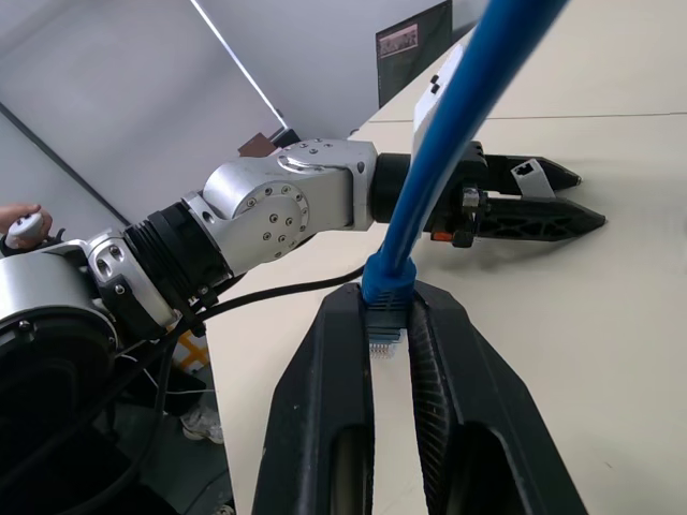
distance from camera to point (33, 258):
0.227 metres
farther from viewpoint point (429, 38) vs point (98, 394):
point (429, 38)
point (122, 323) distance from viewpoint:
0.238 metres
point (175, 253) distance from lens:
0.236 metres
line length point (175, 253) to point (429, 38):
0.868 metres
